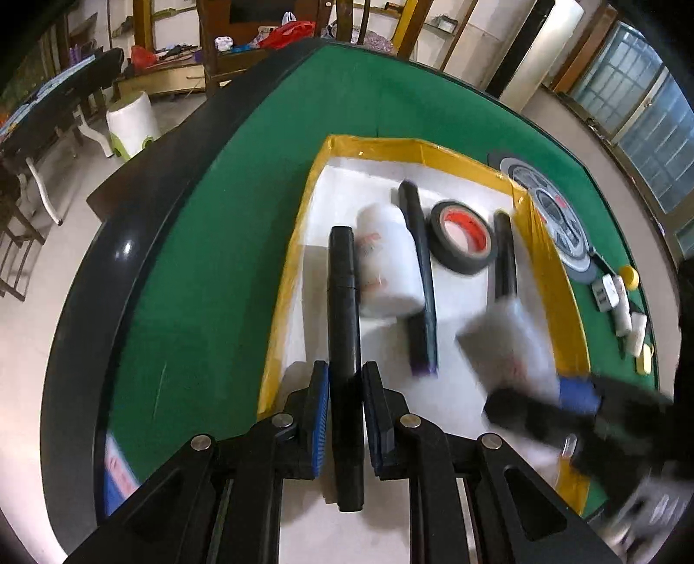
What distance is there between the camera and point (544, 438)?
0.201 feet

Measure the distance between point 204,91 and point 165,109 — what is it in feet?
1.07

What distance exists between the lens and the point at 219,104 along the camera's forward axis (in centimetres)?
21.0

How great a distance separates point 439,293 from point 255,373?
0.386 ft

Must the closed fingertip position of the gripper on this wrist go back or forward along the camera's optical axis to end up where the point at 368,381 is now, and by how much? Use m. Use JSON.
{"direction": "back", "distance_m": 0.030}

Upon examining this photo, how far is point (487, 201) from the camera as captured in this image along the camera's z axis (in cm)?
19.5

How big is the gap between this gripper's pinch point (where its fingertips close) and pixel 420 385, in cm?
4.4

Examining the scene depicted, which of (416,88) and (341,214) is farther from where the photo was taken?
(416,88)

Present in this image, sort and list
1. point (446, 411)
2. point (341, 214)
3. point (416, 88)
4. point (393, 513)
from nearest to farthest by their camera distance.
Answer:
point (393, 513)
point (446, 411)
point (341, 214)
point (416, 88)

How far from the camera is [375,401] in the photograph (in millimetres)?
87

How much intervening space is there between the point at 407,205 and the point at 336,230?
75mm

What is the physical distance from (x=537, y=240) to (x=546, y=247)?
1.1cm

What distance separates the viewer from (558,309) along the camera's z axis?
0.15 meters

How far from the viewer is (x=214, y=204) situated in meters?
0.16

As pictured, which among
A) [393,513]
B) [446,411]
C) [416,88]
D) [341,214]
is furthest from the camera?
[416,88]

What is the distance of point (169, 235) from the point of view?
0.14 metres

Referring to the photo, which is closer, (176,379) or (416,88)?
(176,379)

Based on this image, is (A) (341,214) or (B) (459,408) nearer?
(B) (459,408)

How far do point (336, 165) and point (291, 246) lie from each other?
0.10 metres

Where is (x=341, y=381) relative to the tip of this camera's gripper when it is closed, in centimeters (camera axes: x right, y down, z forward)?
(0.0, 0.0, -2.4)

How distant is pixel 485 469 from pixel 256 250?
0.15 metres

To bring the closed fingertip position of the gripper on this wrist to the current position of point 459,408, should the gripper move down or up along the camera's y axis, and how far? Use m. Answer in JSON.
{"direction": "down", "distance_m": 0.028}

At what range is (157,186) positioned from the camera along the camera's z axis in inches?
5.98

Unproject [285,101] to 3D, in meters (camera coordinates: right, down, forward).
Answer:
(-0.064, -0.219, 0.232)

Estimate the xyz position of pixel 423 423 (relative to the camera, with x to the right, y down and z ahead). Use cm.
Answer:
(2.5, 3.9, 7.5)

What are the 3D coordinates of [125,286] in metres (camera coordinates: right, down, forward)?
(-0.130, -0.007, 0.120)

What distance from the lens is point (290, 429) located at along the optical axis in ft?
0.24
